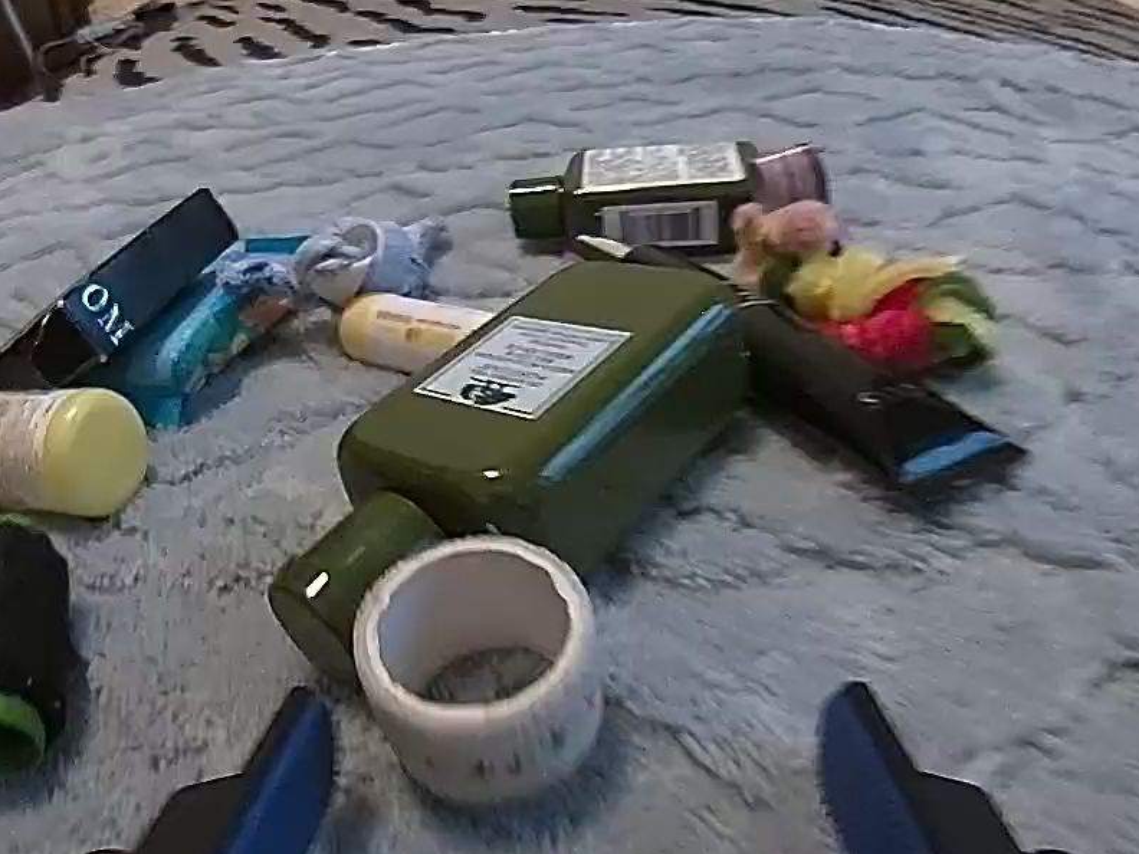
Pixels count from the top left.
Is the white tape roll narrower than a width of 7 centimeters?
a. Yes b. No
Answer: a
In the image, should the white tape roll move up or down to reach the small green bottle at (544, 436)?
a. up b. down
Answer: a
